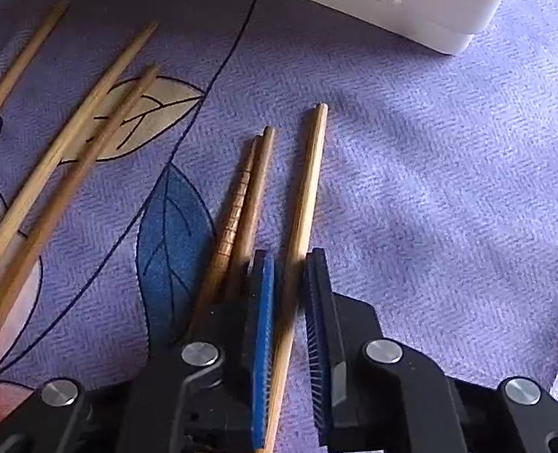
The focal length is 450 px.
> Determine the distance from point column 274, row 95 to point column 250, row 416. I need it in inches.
Estimated: 4.2 inches.
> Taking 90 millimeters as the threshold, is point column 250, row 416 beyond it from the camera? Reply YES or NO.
NO.
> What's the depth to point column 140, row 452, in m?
0.059 meters, roughly.
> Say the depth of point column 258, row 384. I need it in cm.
It's roughly 8.1 centimeters from the lens.
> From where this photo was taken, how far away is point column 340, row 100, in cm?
Roughly 14.6 centimeters from the viewpoint.
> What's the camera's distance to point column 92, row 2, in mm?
It's about 162 millimeters away.
